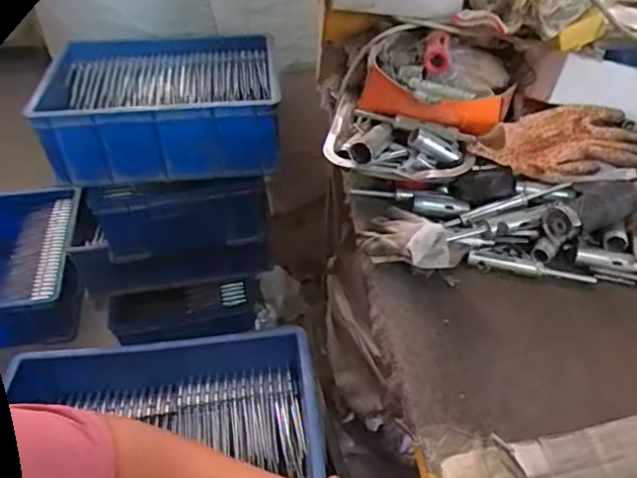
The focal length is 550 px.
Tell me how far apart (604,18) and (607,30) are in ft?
0.051

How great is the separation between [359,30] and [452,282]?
405 mm

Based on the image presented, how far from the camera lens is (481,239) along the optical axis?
633mm

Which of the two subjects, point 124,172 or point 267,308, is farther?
point 267,308

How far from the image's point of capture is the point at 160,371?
775 millimetres

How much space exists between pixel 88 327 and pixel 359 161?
85.2cm

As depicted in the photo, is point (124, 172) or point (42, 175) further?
point (42, 175)

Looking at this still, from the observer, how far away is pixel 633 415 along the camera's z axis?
1.610 feet

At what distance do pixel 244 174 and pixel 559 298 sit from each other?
56.3cm

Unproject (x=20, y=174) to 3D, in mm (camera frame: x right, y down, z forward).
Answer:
(-719, -156, 1324)

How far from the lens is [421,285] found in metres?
0.598

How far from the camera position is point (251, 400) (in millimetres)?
765

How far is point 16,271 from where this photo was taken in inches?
48.90

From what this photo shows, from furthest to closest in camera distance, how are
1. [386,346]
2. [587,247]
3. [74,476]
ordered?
[587,247]
[386,346]
[74,476]

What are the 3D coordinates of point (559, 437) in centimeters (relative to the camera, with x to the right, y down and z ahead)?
(20.6, 16.9, 47.0)

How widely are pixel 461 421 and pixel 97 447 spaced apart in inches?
11.59

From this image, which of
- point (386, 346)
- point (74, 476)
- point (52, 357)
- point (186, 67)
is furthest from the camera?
point (186, 67)

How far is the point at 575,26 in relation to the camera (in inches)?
26.06

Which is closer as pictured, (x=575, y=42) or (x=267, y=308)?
(x=575, y=42)

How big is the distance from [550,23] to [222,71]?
0.598 meters

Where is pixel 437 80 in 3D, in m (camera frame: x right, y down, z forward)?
(0.149, -0.198, 0.687)

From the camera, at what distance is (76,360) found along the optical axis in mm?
745

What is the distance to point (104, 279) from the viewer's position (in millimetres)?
1089
